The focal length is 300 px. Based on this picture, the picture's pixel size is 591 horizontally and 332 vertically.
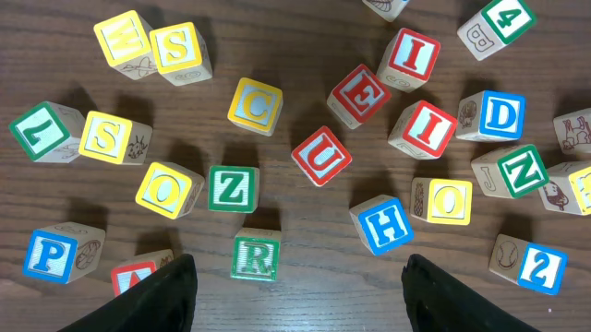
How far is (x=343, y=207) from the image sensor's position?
227 mm

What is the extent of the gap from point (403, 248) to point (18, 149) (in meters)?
0.298

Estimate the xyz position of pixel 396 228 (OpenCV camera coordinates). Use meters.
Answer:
(0.065, 0.041, 0.198)

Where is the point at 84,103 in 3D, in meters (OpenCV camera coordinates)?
(-0.160, -0.047, 0.223)

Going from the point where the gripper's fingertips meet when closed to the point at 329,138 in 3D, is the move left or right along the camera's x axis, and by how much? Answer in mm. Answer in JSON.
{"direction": "right", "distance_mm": 22}

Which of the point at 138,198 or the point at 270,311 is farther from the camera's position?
the point at 270,311

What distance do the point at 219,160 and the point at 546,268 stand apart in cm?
24.0

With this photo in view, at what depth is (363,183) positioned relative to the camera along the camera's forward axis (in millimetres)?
228

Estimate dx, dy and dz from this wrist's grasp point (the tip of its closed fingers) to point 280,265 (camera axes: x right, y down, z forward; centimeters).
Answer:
(-1.2, 4.0, 13.0)

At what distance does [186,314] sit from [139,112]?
0.596ft

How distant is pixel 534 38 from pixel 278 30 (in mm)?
201

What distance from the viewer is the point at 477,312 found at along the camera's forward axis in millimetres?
61

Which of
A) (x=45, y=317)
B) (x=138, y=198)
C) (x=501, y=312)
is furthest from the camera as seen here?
(x=45, y=317)

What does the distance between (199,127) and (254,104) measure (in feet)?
0.179

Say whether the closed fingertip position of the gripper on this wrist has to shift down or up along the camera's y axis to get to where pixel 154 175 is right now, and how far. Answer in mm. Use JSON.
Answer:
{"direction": "up", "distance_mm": 28}

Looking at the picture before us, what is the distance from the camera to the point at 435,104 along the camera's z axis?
0.756 ft

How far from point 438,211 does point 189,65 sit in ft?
0.623

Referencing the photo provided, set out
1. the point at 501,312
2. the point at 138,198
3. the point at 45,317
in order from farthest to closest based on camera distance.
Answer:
1. the point at 45,317
2. the point at 138,198
3. the point at 501,312

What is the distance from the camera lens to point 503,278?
230 millimetres

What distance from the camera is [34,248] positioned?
19.1 centimetres

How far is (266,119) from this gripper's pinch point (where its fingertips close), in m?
0.122

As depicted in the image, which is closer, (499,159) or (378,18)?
(499,159)

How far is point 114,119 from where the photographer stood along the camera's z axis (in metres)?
0.194

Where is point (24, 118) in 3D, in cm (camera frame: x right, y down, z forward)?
(-17.7, -3.1, 19.2)

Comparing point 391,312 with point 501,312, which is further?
point 391,312

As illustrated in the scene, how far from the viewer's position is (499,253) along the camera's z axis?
0.730 ft

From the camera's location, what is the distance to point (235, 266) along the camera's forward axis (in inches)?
7.67
